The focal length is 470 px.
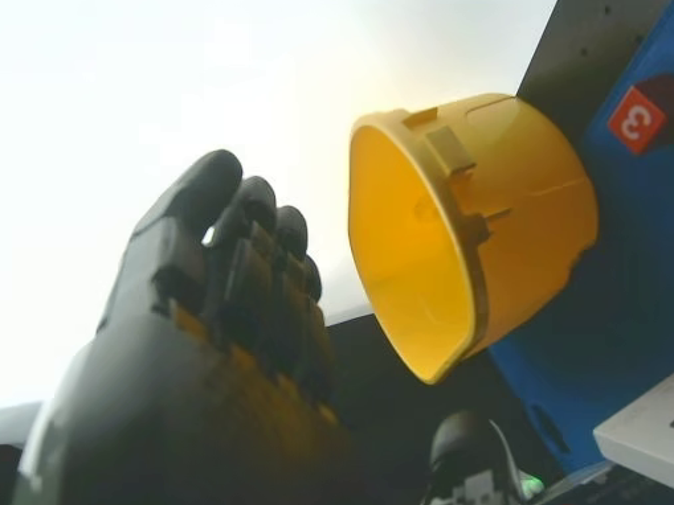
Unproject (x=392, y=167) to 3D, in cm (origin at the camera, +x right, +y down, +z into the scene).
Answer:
(5.1, -7.7, 43.1)

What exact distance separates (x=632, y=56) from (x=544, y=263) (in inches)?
5.37

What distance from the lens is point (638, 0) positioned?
10.22 inches

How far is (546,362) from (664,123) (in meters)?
0.307

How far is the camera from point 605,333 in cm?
36.5

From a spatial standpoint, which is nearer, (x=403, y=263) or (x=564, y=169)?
(x=564, y=169)

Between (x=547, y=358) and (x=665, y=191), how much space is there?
24.9cm

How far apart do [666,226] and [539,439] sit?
0.356 metres

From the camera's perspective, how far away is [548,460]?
0.515 metres

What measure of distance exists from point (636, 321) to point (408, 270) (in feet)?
0.800

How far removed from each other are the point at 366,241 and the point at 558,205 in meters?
0.245

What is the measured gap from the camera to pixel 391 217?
0.494 metres

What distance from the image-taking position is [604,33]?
286mm

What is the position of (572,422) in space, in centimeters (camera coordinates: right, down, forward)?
(24.8, 17.9, 45.4)

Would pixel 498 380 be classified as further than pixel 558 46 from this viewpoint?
Yes

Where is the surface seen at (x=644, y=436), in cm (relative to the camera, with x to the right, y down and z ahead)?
(17.1, 10.2, 23.3)

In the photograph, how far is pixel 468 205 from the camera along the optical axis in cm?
26.6

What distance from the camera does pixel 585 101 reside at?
1.032 ft

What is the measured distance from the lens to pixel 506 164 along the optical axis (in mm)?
281

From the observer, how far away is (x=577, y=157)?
0.312 metres

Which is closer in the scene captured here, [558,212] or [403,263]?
[558,212]
